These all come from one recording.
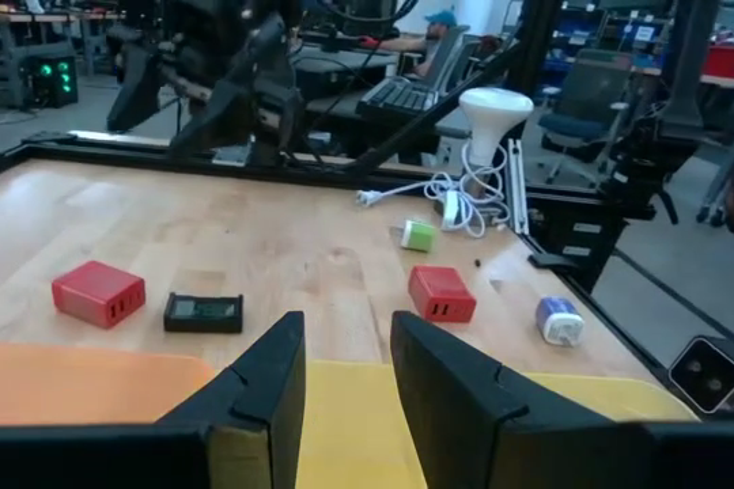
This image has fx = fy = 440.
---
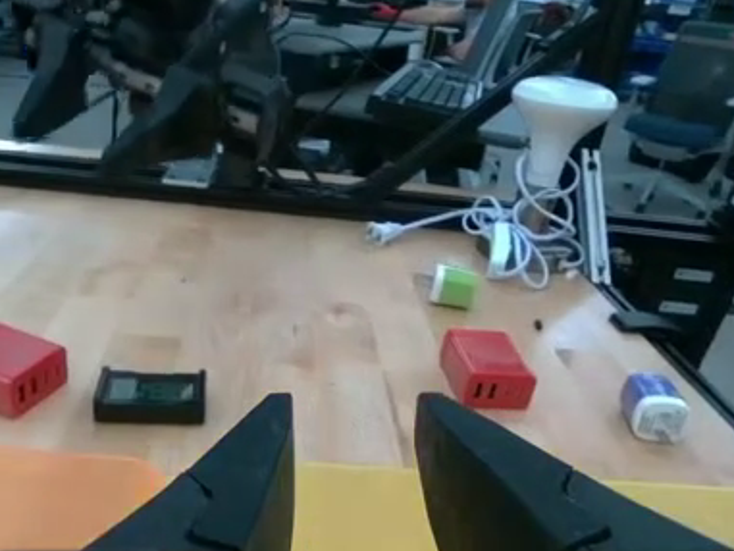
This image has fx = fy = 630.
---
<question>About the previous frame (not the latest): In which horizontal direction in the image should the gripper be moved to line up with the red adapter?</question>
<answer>left</answer>
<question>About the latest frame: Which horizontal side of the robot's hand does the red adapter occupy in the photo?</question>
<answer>left</answer>
